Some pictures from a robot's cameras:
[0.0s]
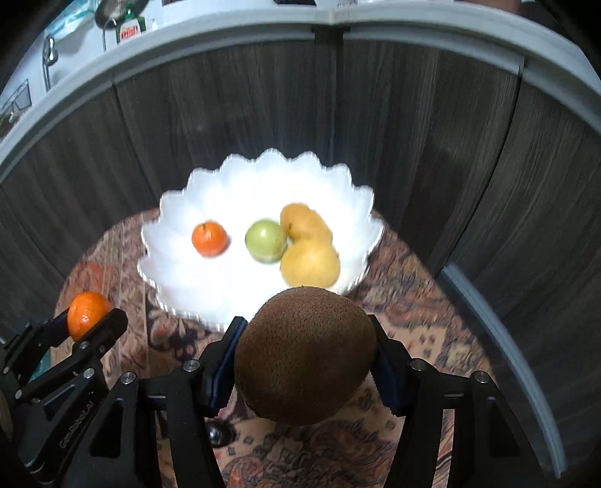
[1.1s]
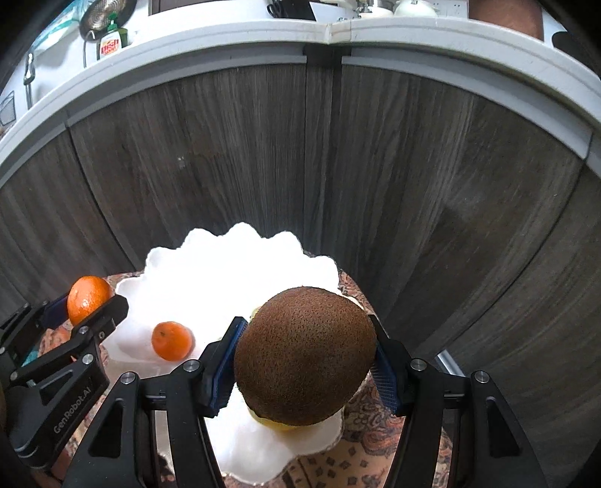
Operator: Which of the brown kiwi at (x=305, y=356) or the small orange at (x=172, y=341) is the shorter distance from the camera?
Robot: the brown kiwi
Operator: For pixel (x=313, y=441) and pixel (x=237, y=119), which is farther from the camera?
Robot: pixel (x=237, y=119)
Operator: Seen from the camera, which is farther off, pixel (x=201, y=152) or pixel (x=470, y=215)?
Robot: pixel (x=201, y=152)
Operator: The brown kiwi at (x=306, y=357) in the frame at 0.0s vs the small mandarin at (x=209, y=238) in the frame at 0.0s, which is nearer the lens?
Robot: the brown kiwi
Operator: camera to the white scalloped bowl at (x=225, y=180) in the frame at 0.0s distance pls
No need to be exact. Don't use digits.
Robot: thirty-three centimetres
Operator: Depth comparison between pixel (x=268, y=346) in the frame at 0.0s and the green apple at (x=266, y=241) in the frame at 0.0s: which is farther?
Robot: the green apple at (x=266, y=241) in the frame at 0.0s
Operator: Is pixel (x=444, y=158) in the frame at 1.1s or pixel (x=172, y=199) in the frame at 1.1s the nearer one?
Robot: pixel (x=444, y=158) in the frame at 1.1s
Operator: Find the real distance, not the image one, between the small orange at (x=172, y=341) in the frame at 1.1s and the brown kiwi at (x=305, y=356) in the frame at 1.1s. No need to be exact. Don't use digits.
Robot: twenty centimetres
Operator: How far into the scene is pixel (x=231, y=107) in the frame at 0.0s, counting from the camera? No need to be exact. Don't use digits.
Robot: thirty-seven centimetres
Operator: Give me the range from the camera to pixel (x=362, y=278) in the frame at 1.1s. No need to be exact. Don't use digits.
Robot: forty-five centimetres
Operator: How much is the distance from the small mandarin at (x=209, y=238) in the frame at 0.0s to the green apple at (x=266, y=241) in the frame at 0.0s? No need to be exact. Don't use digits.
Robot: eight centimetres
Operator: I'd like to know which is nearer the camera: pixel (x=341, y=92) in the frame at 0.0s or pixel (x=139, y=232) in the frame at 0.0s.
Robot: pixel (x=139, y=232) in the frame at 0.0s
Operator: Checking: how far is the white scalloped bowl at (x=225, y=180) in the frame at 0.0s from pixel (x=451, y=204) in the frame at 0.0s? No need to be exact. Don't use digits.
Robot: thirty-four centimetres
